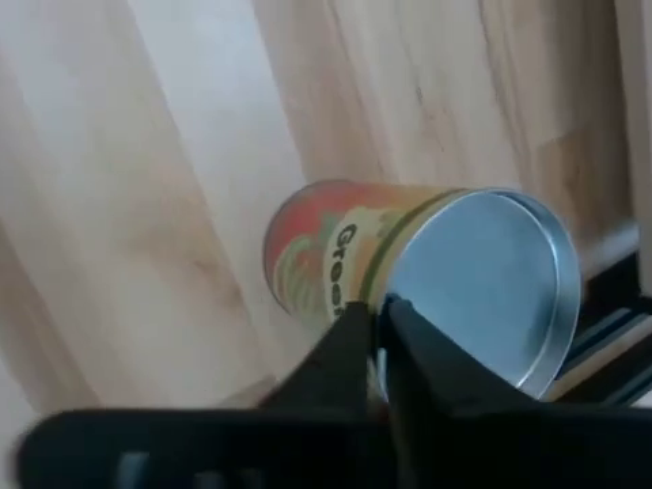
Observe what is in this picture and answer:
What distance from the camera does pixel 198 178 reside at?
6.79 inches

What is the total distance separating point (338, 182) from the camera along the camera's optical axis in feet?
0.588

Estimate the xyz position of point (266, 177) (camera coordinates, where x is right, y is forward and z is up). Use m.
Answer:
(-0.024, 0.181, 0.027)

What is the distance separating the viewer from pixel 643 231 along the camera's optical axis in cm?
22.9

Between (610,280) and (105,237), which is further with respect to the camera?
(610,280)

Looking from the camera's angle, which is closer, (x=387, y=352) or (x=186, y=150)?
(x=387, y=352)

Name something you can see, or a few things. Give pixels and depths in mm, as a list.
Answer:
- loose can [485,294]: 129 mm

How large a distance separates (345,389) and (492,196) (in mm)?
82

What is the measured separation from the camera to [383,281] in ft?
0.352

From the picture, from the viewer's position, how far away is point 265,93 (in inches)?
6.96

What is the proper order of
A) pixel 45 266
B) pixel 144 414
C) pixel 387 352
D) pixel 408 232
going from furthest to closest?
pixel 45 266 → pixel 408 232 → pixel 387 352 → pixel 144 414

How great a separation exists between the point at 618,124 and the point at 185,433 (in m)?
0.278

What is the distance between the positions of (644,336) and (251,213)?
24.1 cm

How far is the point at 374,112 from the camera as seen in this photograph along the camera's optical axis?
0.632 feet

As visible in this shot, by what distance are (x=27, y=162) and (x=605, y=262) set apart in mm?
280

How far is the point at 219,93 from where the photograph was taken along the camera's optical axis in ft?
0.561

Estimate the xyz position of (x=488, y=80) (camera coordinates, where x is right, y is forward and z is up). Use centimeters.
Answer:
(7.7, 20.9, 7.7)

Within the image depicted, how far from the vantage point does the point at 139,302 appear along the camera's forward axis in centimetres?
17.0
